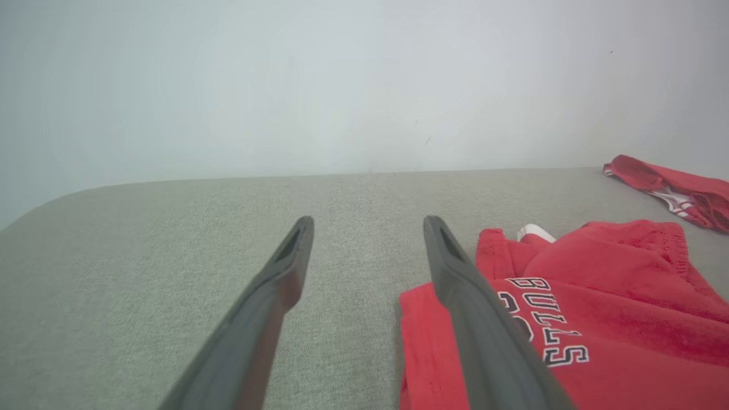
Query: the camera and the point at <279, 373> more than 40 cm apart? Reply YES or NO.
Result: NO
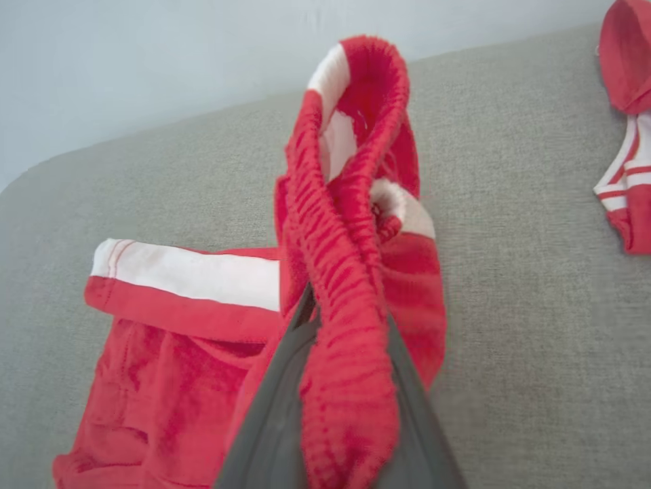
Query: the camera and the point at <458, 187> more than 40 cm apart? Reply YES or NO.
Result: NO
